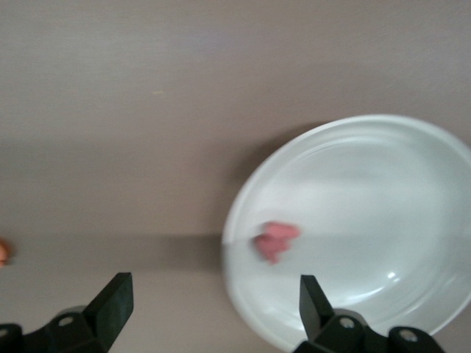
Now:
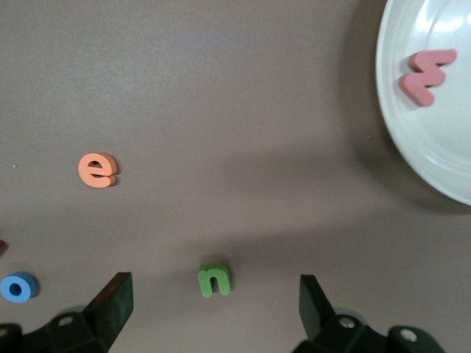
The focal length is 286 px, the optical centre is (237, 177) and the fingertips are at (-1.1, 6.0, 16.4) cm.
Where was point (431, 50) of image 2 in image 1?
[282, 221]
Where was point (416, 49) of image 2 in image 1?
[271, 218]
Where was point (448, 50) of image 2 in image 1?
[294, 224]
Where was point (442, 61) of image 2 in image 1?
[288, 233]
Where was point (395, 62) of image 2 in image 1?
[254, 224]
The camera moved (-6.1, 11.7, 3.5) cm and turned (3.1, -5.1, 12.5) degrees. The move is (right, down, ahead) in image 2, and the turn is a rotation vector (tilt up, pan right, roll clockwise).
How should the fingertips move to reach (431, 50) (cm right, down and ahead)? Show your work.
Same point in image 1: (282, 221)
Lens distortion: small
Without the rotation = (282, 221) rotated by (-3.1, 5.1, -12.5) degrees = (319, 224)
Parallax in y = 224 - 50 = 174 px
Pixels from centre = 224 - 177 = 47 px
Depth = (focal length * move down - pixels from centre * move ahead) / parallax = (286 * 11.7 - 47 * 3.5) / 174 = (3346.2 - 164.5) / 174 = 3181.7 / 174 = 18.3 cm
Right of the camera ≈ 12.6 cm
Down from the camera ≈ -8.3 cm
Offset = (right, down, depth) - fingertips = (12.6, -8.3, 18.3) - (-1.1, 6.0, 16.4) = (13.7, -14.3, 1.9) cm
Between the fingers? no
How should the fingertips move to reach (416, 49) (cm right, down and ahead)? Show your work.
Same point in image 1: (271, 218)
Lens distortion: small
Without the rotation = (271, 218) rotated by (-3.1, 5.1, -12.5) degrees = (307, 223)
Parallax in y = 223 - 49 = 174 px
Pixels from centre = 223 - 177 = 46 px
Depth = (focal length * move down - pixels from centre * move ahead) / parallax = (286 * 11.7 - 46 * 3.5) / 174 = (3346.2 - 161) / 174 = 3185.2 / 174 = 18.3 cm
Right of the camera ≈ 11.6 cm
Down from the camera ≈ -8.3 cm
Offset = (right, down, depth) - fingertips = (11.6, -8.3, 18.3) - (-1.1, 6.0, 16.4) = (12.7, -14.3, 1.9) cm
Between the fingers? no
